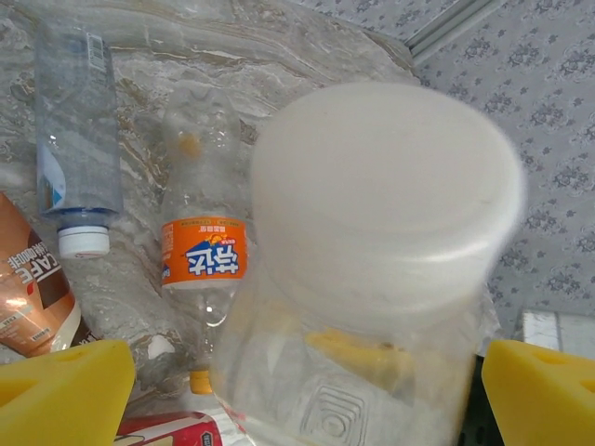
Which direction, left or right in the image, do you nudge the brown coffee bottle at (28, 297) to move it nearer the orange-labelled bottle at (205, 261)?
Right
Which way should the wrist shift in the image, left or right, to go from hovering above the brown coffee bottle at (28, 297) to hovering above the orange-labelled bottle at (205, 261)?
Right
